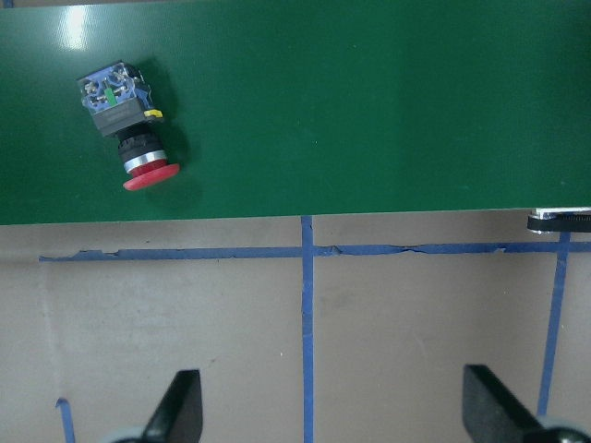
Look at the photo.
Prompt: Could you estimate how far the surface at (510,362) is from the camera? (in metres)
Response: Somewhere near 0.425 metres.

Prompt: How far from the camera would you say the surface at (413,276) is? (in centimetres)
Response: 40.4 centimetres or so.

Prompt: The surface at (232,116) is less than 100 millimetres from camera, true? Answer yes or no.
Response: no

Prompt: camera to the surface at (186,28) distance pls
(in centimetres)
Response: 29.1 centimetres, roughly.

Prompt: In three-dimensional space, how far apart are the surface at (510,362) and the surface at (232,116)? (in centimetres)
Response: Roughly 35.5 centimetres.

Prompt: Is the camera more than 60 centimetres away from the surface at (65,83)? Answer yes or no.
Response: no

